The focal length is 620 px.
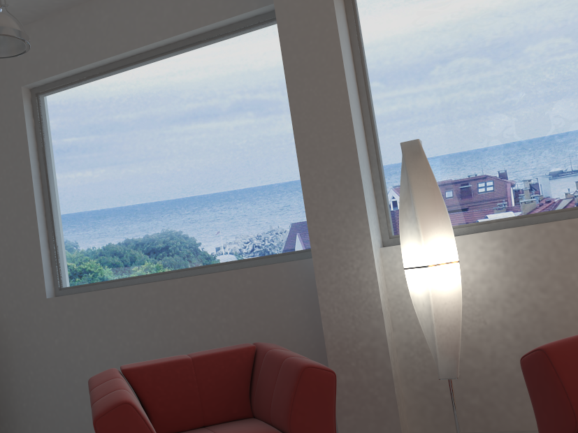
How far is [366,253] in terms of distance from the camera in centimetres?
388

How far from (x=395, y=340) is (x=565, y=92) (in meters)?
1.83

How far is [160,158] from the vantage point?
4816mm

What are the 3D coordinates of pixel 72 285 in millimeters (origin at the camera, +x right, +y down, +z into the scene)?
(-1807, 574, 5088)

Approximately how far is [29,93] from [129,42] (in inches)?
44.4

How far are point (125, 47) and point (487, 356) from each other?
3440mm

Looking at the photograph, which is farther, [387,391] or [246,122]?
[246,122]

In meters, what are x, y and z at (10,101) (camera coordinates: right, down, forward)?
(-2.38, -0.98, 5.21)

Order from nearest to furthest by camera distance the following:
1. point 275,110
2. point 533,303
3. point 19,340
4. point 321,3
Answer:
point 533,303, point 321,3, point 275,110, point 19,340

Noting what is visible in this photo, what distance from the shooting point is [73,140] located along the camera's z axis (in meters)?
5.12

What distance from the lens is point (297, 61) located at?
4078 mm

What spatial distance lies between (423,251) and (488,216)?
724 millimetres

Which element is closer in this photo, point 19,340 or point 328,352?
point 328,352

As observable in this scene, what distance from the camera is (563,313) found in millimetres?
3659

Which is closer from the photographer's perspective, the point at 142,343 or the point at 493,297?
the point at 493,297

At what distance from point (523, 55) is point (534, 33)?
0.15m

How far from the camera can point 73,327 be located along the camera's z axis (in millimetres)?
4911

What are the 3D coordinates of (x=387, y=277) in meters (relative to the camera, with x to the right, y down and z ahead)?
(0.64, 0.40, 4.03)

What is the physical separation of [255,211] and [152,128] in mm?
1115

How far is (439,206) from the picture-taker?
3552 millimetres

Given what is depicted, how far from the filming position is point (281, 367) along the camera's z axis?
10.5ft

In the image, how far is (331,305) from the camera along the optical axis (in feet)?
13.0

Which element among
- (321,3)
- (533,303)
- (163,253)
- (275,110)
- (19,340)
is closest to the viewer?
(533,303)
